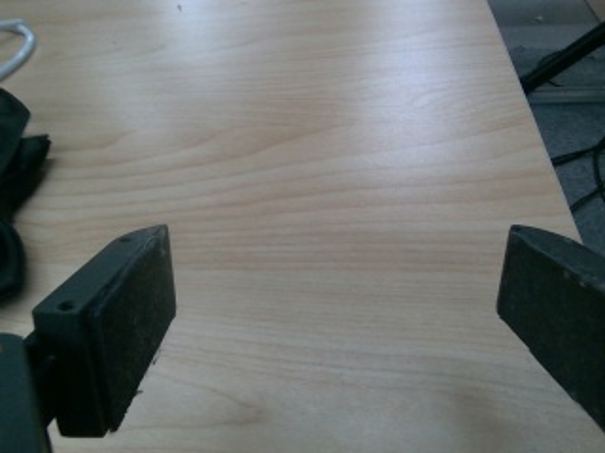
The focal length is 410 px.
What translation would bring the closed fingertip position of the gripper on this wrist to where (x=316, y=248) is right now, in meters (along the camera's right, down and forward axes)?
(-0.004, 0.002, 0.043)

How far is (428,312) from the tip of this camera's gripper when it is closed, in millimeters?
44

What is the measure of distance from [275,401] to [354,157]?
109mm

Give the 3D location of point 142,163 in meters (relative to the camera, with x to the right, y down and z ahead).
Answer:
(-0.077, -0.031, 0.199)

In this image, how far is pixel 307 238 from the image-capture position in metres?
0.159

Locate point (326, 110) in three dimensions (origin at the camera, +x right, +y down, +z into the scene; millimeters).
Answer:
(12, -60, 211)

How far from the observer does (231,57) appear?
0.259m

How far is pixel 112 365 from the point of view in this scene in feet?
0.225

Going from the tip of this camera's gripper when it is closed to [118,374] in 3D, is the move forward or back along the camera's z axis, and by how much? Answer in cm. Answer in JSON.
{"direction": "back", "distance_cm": 4.2}

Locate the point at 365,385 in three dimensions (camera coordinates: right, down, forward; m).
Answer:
(0.019, 0.047, 0.121)

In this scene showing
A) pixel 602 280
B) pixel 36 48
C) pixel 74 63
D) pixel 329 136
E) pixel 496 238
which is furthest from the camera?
pixel 36 48

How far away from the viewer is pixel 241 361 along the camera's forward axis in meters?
0.130

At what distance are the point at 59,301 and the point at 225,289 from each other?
0.084 m

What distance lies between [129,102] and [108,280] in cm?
19.7

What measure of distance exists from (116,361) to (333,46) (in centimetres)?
23.3

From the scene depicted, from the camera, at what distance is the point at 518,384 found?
0.117m

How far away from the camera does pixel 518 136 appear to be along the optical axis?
183 mm

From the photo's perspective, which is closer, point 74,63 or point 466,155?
point 466,155

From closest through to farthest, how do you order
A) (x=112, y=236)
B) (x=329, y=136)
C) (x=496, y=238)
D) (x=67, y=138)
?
(x=496, y=238)
(x=112, y=236)
(x=329, y=136)
(x=67, y=138)

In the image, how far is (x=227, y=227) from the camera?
0.549 ft

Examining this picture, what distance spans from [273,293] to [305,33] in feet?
0.640

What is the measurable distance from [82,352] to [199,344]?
0.075 m

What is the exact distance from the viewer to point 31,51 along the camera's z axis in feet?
0.980

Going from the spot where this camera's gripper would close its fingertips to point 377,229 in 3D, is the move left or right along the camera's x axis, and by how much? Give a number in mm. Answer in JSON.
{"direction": "right", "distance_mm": 20}

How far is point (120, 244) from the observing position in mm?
86

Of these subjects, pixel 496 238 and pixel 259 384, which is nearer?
pixel 259 384

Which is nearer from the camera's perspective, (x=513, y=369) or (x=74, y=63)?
(x=513, y=369)
